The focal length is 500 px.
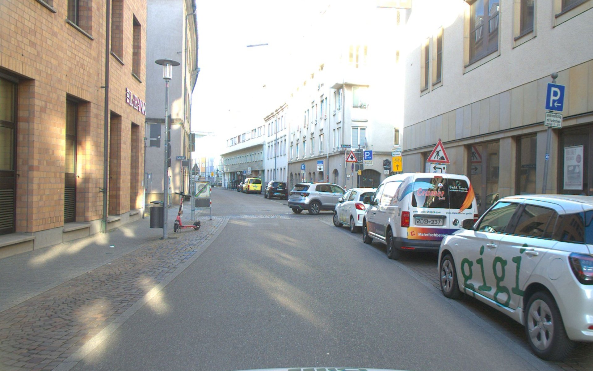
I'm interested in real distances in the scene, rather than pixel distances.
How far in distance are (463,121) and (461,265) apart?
10195mm

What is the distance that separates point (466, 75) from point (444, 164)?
9.16 ft

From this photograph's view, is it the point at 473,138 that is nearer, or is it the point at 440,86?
the point at 473,138

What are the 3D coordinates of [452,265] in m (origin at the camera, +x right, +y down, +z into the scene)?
(2.18, 1.14, 7.19)

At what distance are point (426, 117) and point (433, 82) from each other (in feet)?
4.83

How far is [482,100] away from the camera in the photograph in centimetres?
1466

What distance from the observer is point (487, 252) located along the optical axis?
603 cm

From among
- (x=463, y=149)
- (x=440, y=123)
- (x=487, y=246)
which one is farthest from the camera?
(x=440, y=123)

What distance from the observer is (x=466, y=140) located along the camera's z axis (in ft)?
51.3

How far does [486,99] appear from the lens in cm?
1434

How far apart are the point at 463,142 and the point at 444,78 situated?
8.31 ft

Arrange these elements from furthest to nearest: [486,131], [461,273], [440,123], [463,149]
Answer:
[440,123] > [463,149] > [486,131] > [461,273]

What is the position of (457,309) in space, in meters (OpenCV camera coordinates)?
(1.98, 1.53, 6.31)

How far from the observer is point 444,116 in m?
17.5

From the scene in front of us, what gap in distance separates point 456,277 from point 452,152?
1049cm

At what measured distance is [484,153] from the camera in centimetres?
1659

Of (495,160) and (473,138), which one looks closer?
(473,138)

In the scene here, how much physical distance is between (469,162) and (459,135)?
0.91 m

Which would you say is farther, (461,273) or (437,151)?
(437,151)

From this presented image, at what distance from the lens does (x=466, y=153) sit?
15962mm

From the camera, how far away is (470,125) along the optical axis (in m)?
15.4

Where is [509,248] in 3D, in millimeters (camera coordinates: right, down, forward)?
(2285, 688, 5487)

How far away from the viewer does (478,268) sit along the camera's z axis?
6.32 metres
